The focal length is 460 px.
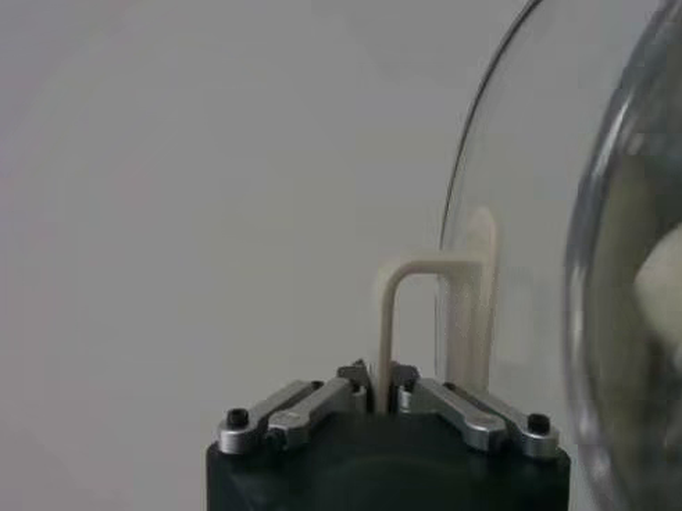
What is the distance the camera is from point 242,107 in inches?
19.09

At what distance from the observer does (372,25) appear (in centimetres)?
46.3

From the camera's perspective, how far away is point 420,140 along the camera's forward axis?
48.7 cm

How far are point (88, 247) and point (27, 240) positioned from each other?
0.233 ft

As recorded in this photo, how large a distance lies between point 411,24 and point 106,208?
38.6 centimetres

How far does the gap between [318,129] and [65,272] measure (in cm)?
33.5

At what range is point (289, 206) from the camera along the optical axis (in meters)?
0.508

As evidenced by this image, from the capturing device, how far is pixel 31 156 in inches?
20.16

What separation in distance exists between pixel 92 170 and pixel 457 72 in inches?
16.08

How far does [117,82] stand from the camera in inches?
19.32

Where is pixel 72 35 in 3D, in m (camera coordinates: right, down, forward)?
(-0.280, -0.230, 0.484)

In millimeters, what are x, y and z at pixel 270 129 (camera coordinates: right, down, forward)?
(-75, -133, 490)

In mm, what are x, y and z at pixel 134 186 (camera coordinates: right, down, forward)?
(-228, -76, 511)

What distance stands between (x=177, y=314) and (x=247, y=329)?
85mm

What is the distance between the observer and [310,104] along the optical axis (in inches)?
19.02

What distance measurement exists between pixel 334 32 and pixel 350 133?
4.01 inches

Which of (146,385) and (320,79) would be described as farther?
(146,385)

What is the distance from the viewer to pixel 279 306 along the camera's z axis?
53.2 centimetres

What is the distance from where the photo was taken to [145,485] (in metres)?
0.584

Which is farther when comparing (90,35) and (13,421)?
(13,421)
